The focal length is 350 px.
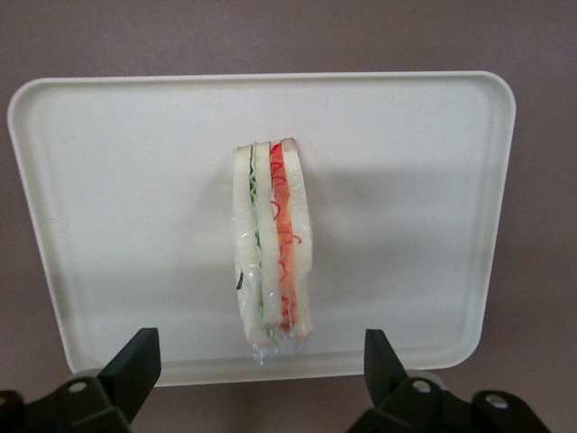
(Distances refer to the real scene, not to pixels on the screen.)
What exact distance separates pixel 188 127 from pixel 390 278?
8.25 inches

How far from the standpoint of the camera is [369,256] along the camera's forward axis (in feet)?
0.99

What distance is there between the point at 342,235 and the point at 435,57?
154 mm

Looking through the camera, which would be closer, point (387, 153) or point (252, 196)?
point (252, 196)

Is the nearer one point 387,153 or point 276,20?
point 276,20

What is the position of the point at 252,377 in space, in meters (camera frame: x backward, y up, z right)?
(-0.329, -0.148, -0.036)

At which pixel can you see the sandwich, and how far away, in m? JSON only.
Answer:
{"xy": [271, 244], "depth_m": 0.223}

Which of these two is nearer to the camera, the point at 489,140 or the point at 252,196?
the point at 252,196

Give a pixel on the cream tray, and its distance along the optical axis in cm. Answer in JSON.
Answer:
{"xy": [108, 180], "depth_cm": 27.1}

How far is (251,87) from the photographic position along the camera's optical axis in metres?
0.26

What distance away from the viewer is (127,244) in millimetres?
287

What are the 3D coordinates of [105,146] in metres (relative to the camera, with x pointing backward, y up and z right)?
(-0.264, 0.057, -0.140)

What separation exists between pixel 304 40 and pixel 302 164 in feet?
0.29

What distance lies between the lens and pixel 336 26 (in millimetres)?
250

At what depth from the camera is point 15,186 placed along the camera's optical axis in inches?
10.61

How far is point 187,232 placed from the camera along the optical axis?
28.7 centimetres

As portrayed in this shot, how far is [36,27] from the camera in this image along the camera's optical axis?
240 mm

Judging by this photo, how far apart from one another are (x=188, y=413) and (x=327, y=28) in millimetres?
363

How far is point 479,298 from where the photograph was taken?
0.32 metres
